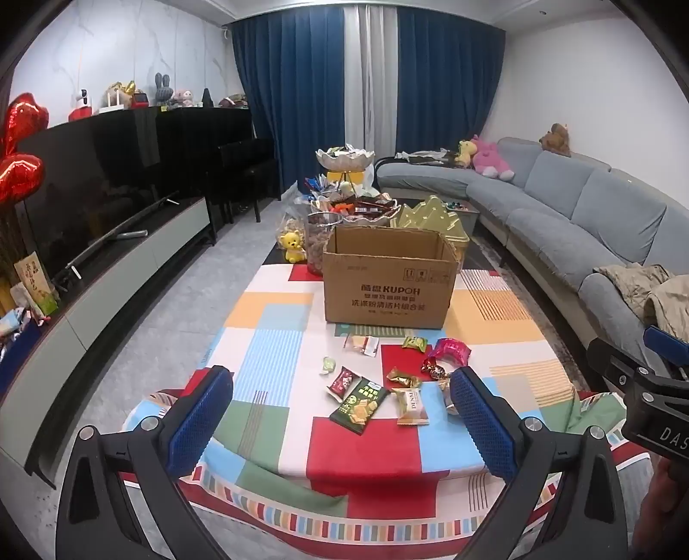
Let me know the depth of the yellow toy at (293,246). (Unit: millimeters) A rough figure will do. Write numbers in words.
Seven hundred eight millimetres
Which is further into the scene, the green cracker bag at (357,405) or the box stand tiered snack bowls at (344,159)?
The box stand tiered snack bowls
I'd like to know which is nearer the camera: the pink packet at (452,350) or the spot at pixel (369,79).
The pink packet at (452,350)
Roughly how much farther back than the beige packet at (411,407) is the patchwork cloth at (267,357)? (Unit: millimeters) A rough figure will do. Write numbers in words.
One hundred fifteen millimetres
Report the depth value at the open cardboard box at (389,282). (Unit: millimeters) A rough figure will do. Write numbers in words.
Four hundred forty-seven millimetres
